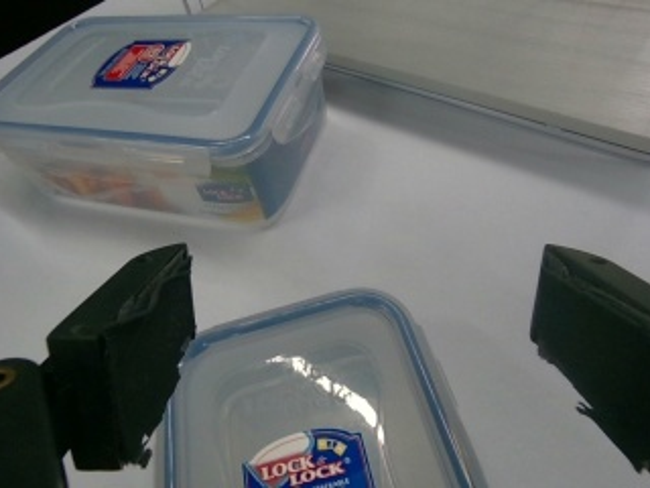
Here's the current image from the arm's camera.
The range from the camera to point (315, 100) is 25.7 cm.
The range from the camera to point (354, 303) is 16.2 cm.
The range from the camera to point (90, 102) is 24.0 cm.
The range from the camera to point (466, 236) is 23.5 cm.
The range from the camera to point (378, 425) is 13.3 cm.
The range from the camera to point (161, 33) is 27.6 cm.
